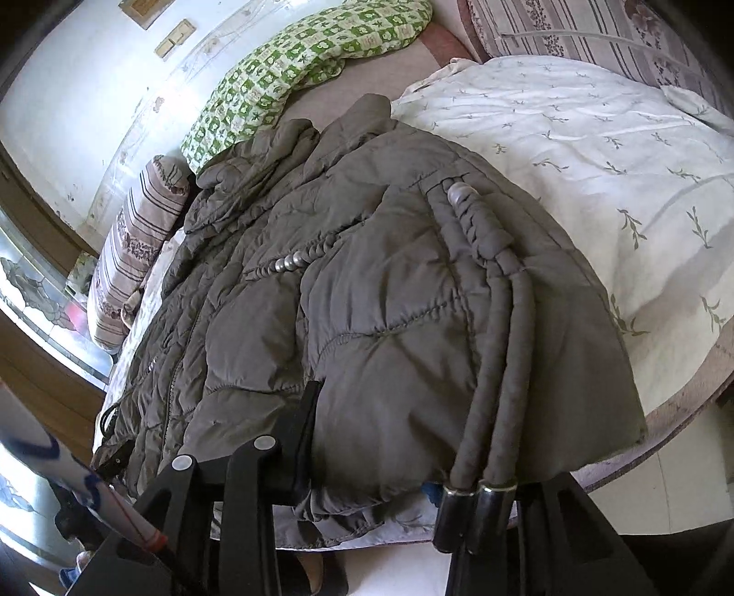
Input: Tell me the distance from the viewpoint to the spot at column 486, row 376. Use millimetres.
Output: 63 millimetres.
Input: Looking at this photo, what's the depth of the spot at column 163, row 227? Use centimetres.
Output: About 72.4 centimetres.
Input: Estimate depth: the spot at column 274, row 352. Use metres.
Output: About 0.145 metres from the camera.
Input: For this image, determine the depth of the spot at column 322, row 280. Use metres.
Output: 0.135 metres, roughly.
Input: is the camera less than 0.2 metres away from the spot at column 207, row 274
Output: nope
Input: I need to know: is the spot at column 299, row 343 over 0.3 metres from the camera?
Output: nope
